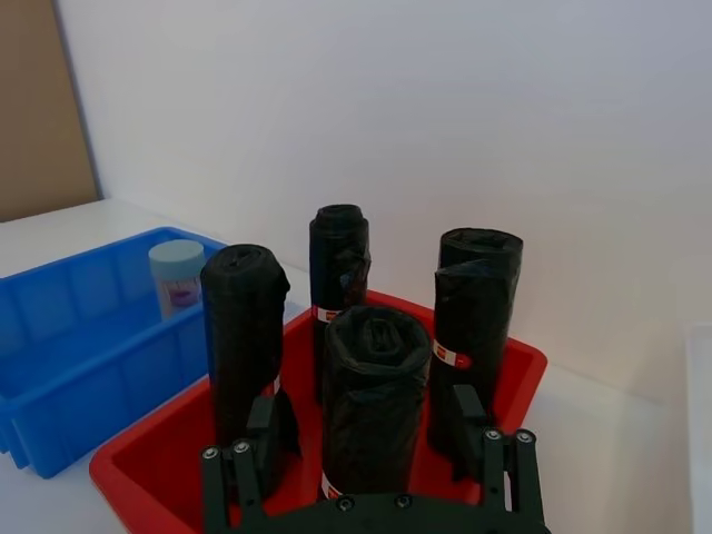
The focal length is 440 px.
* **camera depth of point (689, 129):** 29.5 centimeters.
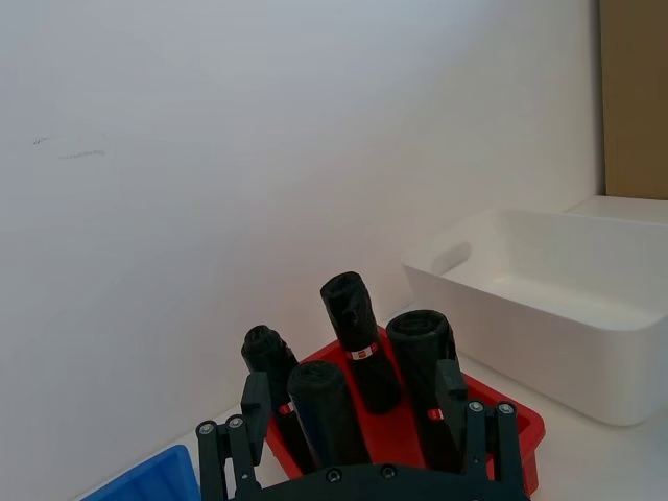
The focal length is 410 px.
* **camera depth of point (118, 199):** 43.3 centimeters.
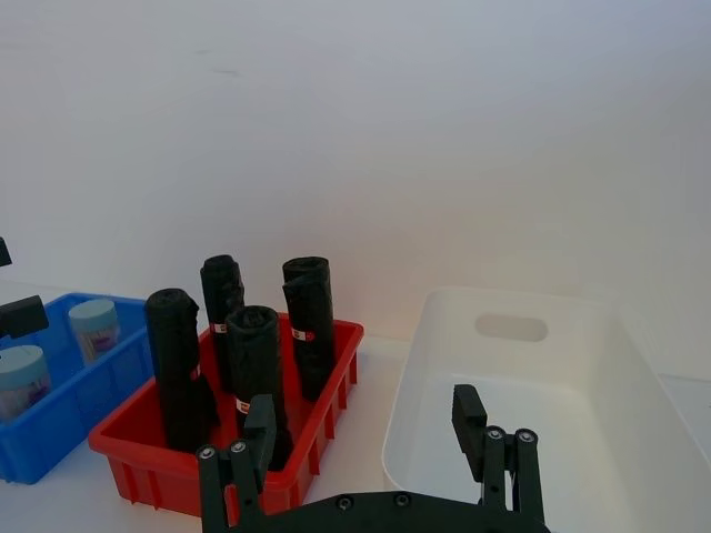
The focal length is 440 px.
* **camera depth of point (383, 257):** 57.7 centimeters.
